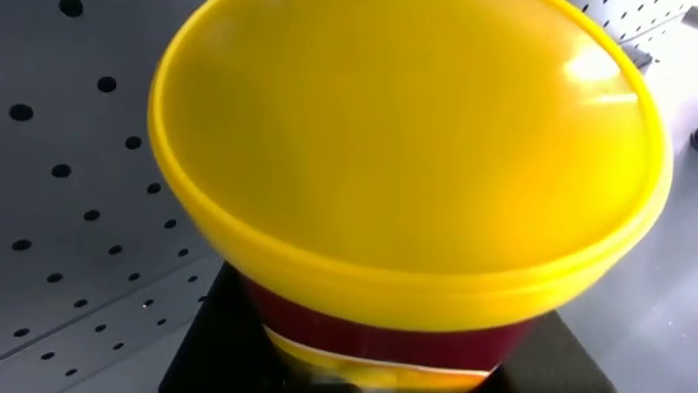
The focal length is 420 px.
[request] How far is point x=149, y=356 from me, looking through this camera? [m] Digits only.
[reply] 0.232
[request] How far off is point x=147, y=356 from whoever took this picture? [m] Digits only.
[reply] 0.232
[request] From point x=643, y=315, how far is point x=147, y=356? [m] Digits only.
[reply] 0.300
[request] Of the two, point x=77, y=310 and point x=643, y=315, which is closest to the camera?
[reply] point x=77, y=310
